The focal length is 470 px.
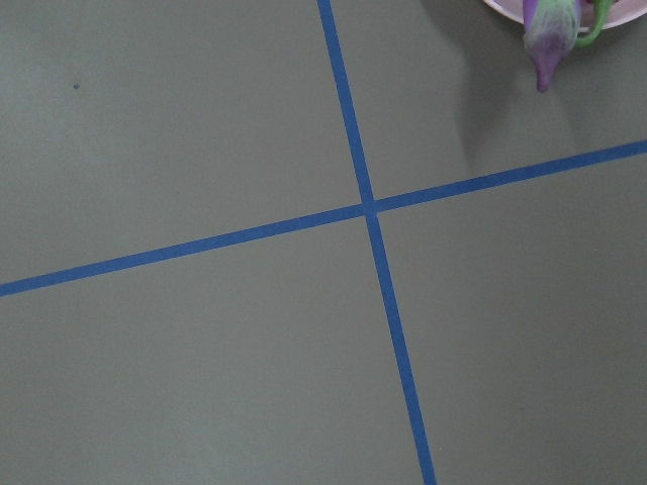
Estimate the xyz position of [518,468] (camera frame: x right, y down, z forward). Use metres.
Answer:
(0.158, 0.182, 0.380)

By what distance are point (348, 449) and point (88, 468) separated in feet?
0.74

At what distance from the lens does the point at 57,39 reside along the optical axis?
39.9cm

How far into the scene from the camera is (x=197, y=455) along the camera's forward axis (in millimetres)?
396

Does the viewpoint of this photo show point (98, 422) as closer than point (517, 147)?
No

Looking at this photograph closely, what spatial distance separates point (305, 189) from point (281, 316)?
10.7cm

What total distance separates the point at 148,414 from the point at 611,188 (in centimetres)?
42.3

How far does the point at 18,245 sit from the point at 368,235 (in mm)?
300

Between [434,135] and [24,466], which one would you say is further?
[24,466]

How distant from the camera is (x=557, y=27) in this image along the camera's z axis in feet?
1.00

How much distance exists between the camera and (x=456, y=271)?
0.38 meters

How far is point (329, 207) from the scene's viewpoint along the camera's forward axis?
38.6 cm

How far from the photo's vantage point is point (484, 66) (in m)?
0.38

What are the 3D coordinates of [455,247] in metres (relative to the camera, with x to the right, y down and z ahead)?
(0.107, 0.002, 0.380)

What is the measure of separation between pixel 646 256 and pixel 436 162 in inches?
7.16

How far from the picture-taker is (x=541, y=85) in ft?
1.04

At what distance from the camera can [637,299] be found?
37.2 cm

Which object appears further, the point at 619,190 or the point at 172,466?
the point at 172,466

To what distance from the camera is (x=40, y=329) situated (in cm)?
40.3

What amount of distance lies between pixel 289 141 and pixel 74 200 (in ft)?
0.62

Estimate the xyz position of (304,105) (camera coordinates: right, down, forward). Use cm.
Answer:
(-1.5, -11.4, 38.6)
